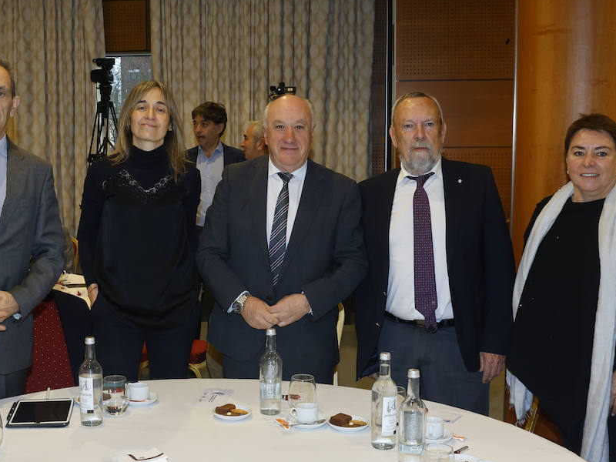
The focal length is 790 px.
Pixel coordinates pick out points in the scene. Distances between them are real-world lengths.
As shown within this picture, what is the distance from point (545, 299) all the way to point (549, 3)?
1.50 metres

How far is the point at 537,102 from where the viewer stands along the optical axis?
374cm

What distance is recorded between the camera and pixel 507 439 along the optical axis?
84.0 inches

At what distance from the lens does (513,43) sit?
25.1 ft

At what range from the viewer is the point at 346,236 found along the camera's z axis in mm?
3184

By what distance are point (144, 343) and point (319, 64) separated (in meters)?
5.67

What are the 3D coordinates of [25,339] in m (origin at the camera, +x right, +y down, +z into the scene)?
(-1.04, 0.40, 3.01)

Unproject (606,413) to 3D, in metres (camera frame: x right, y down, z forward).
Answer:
(1.11, 0.68, 2.86)

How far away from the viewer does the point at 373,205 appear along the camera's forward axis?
3.24 metres

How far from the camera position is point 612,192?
2929 mm

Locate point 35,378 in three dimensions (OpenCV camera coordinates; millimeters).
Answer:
(-1365, 744, 4072)

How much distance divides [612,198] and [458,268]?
632 mm

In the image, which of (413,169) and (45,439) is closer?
(45,439)

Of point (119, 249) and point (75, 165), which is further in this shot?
point (75, 165)

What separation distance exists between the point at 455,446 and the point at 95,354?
5.58ft

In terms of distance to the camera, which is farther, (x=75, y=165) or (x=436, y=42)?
(x=75, y=165)

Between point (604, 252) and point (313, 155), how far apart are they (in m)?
5.69

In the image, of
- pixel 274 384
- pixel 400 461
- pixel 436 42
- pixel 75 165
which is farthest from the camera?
pixel 75 165

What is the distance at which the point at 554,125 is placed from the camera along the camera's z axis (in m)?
3.69

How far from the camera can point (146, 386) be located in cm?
249

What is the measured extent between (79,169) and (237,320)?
6516mm

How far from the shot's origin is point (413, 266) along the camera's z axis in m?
3.09

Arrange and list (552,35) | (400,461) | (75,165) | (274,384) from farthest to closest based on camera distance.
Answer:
(75,165) → (552,35) → (274,384) → (400,461)
